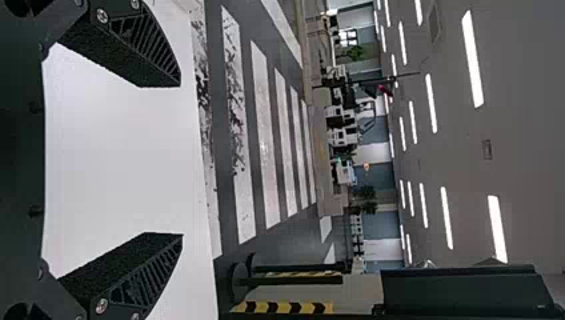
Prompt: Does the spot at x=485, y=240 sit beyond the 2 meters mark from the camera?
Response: Yes

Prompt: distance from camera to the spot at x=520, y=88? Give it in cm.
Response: Close to 280.8 centimeters.

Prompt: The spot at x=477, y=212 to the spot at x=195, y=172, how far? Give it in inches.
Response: approx 184.8 inches

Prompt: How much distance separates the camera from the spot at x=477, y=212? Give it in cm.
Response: Approximately 421.1 centimeters.

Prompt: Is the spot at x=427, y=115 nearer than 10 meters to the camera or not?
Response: Yes

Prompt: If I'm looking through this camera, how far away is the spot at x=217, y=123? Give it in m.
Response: 2.429 meters from the camera.

